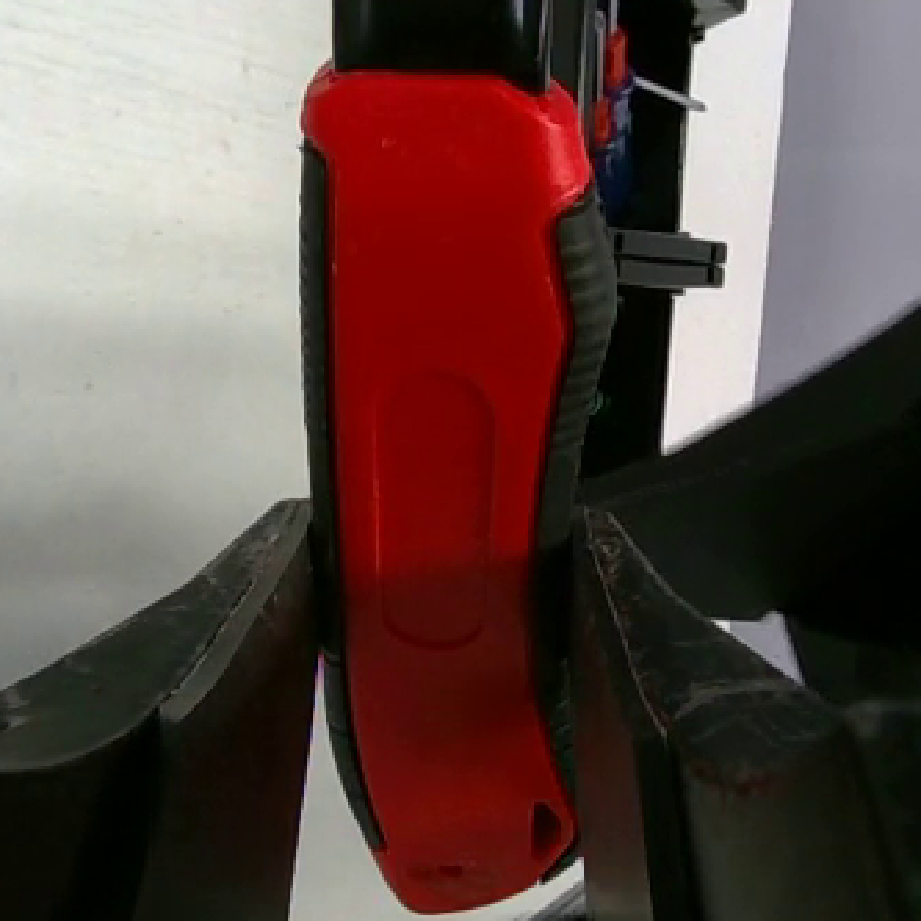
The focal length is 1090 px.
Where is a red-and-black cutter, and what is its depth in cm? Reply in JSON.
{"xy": [460, 283], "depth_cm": 10.7}
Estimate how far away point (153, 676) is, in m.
0.09
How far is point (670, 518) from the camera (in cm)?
17.9
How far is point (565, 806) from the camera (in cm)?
14.1
